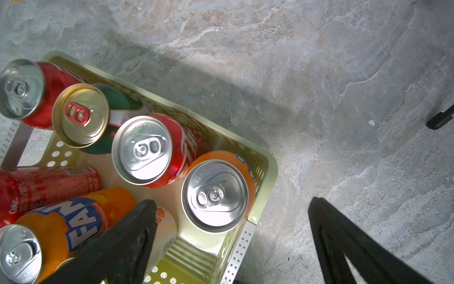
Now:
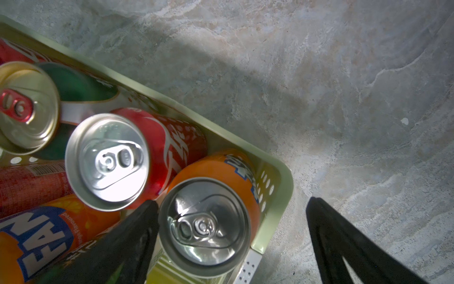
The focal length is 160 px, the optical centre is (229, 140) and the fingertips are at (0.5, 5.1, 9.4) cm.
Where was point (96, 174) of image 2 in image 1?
[133, 159]
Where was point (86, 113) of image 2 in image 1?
[125, 118]
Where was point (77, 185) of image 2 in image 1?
[118, 167]
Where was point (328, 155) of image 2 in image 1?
[311, 153]
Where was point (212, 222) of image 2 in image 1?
[221, 191]
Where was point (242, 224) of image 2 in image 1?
[242, 194]
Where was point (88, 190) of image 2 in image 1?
[125, 171]
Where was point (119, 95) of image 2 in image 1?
[144, 107]
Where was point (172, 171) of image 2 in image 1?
[186, 159]
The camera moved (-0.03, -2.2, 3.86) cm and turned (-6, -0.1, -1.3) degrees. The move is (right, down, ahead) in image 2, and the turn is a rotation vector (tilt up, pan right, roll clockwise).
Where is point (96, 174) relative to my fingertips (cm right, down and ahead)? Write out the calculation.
In image 1: (133, 159)
Lens distortion: small
With the camera's turn undone = (133, 159) rotated by (6, 0.1, 1.3) degrees = (134, 140)
Parallax in x = 134 - 96 = 38 px
Pixels from centre = 134 - 229 = -95 px
Depth = (focal length * move right - pixels from centre * move ahead) / parallax = (160 * (-0.03) - (-95) * 3.86) / 38 = (-4.8 - (-366.7)) / 38 = 361.9 / 38 = 9.5 cm
Right of the camera = (x - centre x) * depth / focal length = (96 - 229) * 9.5 / 160 = -7.9 cm
Down from the camera = (y - centre y) * depth / focal length = (174 - 140) * 9.5 / 160 = 2.0 cm
Offset = (right, down, depth) - fingertips = (-7.9, 2.0, 9.5) - (0.5, 5.1, 9.4) = (-8.4, -3.1, 0.1) cm
Between the fingers? no
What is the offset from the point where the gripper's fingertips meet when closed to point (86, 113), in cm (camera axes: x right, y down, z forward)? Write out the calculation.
In image 1: (125, 118)
Lens distortion: small
With the camera's turn undone = (125, 118) rotated by (6, 0.1, 1.3) degrees = (124, 98)
Parallax in x = 124 - 86 = 38 px
Pixels from centre = 124 - 229 = -105 px
Depth = (focal length * move right - pixels from centre * move ahead) / parallax = (160 * (-0.03) - (-105) * 3.86) / 38 = (-4.8 - (-405.3)) / 38 = 400.5 / 38 = 10.5 cm
Right of the camera = (x - centre x) * depth / focal length = (86 - 229) * 10.5 / 160 = -9.4 cm
Down from the camera = (y - centre y) * depth / focal length = (113 - 140) * 10.5 / 160 = -1.8 cm
Offset = (right, down, depth) - fingertips = (-9.4, -1.8, 10.5) - (0.5, 5.1, 9.4) = (-9.9, -6.9, 1.1) cm
Between the fingers? no
